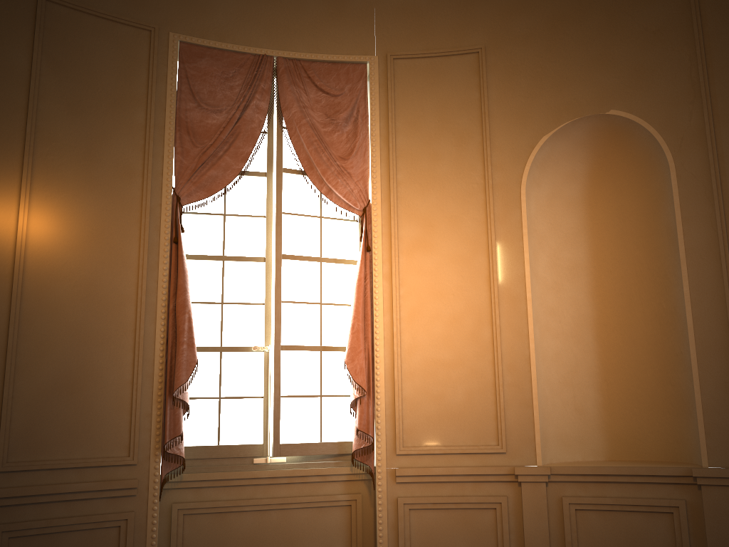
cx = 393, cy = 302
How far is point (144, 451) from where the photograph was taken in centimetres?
371

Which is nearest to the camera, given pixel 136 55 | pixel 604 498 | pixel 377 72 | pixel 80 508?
pixel 80 508

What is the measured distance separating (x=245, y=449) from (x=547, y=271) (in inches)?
92.7

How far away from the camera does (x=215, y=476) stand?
4.01 meters

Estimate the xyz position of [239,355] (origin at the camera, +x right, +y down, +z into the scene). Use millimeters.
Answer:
(-1029, 354, 4217)

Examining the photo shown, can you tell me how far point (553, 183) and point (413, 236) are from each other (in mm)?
1098

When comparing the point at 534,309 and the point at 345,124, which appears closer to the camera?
the point at 534,309

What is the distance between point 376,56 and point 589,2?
1.50 metres

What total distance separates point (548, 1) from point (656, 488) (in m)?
3.30

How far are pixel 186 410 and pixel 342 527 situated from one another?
1289mm

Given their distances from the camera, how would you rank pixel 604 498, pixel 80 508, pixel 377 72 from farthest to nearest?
pixel 377 72, pixel 604 498, pixel 80 508

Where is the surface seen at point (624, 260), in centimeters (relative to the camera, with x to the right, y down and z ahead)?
(160, -29, 436)

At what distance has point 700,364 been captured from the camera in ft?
12.0

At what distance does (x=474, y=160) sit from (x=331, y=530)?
2.67 metres

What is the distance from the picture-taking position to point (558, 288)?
4.39 meters

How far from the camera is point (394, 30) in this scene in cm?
459

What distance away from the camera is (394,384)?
13.6 feet

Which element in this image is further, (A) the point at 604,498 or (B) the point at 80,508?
(A) the point at 604,498

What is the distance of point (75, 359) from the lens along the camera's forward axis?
11.9 feet

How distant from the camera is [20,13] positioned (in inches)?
147

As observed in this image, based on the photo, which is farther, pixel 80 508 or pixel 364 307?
pixel 364 307

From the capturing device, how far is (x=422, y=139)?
4.43m

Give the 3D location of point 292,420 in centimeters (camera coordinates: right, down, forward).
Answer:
(-66, 77, 413)
